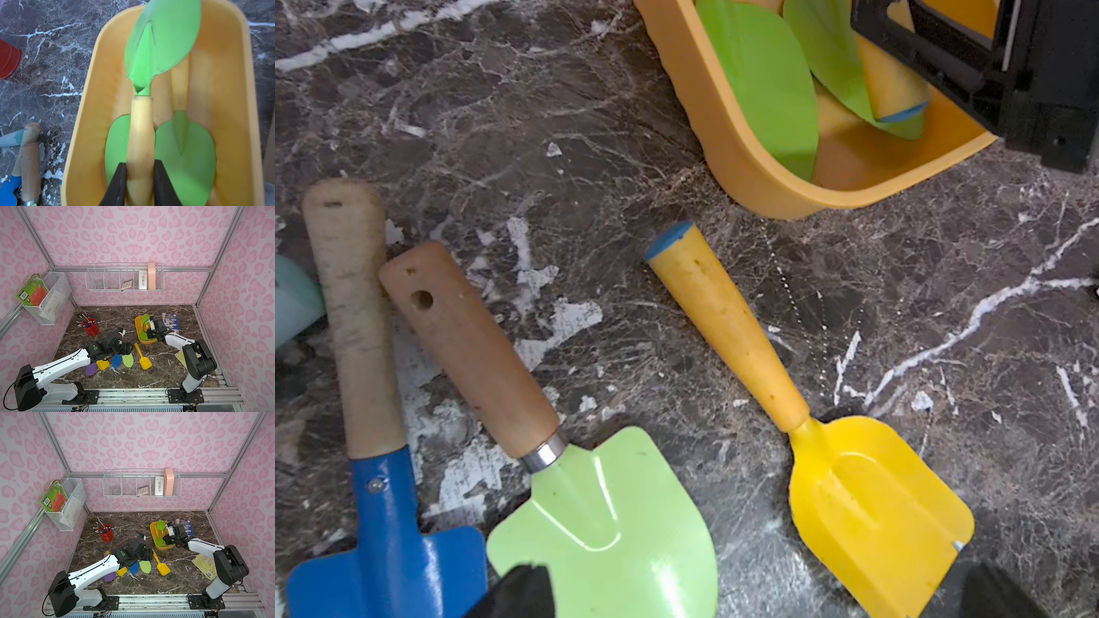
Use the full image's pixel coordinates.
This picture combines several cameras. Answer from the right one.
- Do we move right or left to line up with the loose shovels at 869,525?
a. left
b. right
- b
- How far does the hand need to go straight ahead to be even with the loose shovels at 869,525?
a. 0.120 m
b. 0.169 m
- a
